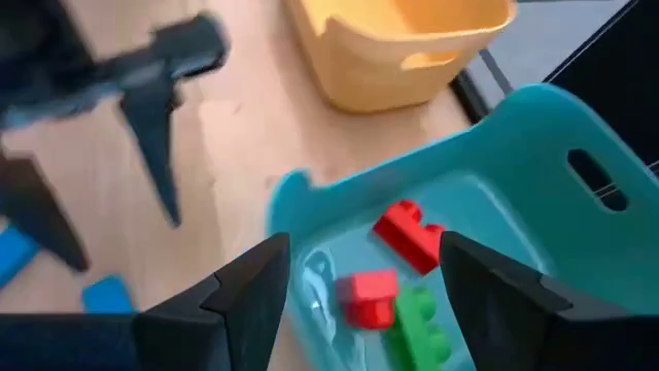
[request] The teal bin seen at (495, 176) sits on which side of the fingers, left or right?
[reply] right
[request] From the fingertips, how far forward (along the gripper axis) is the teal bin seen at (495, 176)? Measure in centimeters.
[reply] 23.4 centimeters
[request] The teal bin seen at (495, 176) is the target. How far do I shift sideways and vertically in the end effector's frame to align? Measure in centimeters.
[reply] right by 16.2 centimeters, then down by 5.7 centimeters
